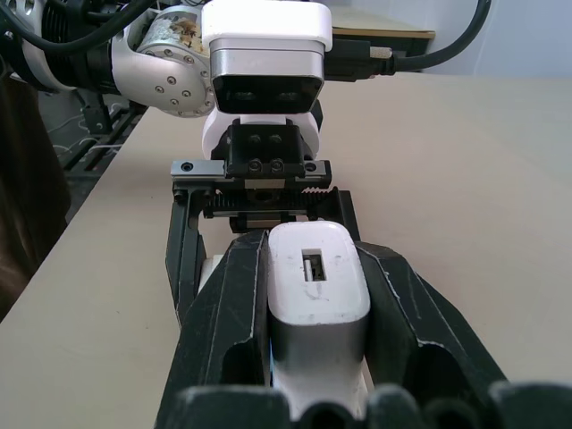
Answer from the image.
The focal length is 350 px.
How far away from the viewer does the white charger located at (x=316, y=304) sit?
A: 2.2 cm
B: 13.7 cm
C: 7.4 cm
D: 4.0 cm
C: 7.4 cm
How far is pixel (x=83, y=21) located from pixel (x=175, y=266)?
A: 7.7 cm
B: 16.5 cm
C: 3.6 cm
D: 1.7 cm
B: 16.5 cm
How much further away from here is pixel (x=309, y=165) than pixel (x=346, y=262)?
A: 14.2 cm
B: 8.7 cm
B: 8.7 cm
Nearer to camera: pixel (x=175, y=266), or pixel (x=83, y=21)?
A: pixel (x=175, y=266)
B: pixel (x=83, y=21)
A: pixel (x=175, y=266)
What's the camera depth reading for pixel (x=337, y=63)?
A: 14.2 cm
B: 6.8 cm
C: 29.7 cm
D: 62.0 cm
A: 14.2 cm
What's farther from the viewpoint: pixel (x=236, y=147) or pixel (x=316, y=338)?
A: pixel (x=316, y=338)
B: pixel (x=236, y=147)
B: pixel (x=236, y=147)
